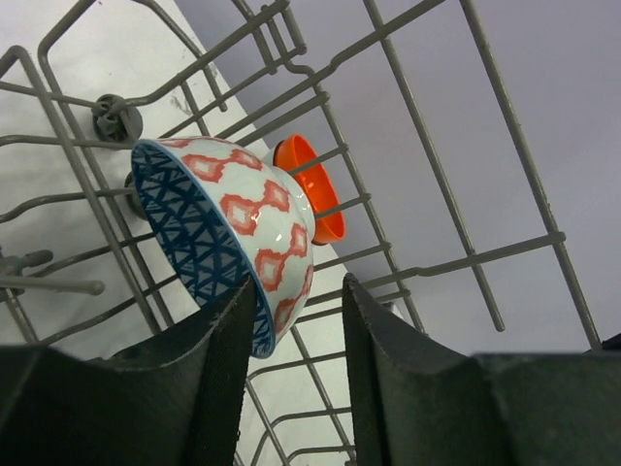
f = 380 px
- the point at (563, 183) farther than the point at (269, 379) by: 14.3 cm.
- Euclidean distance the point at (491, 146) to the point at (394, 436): 47.1 cm.
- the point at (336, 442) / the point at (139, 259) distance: 28.7 cm.
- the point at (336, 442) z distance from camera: 39.1 cm.
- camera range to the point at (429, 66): 42.6 cm.
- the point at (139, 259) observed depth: 23.1 cm.
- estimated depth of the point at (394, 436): 6.6 cm.
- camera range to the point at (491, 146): 46.5 cm.
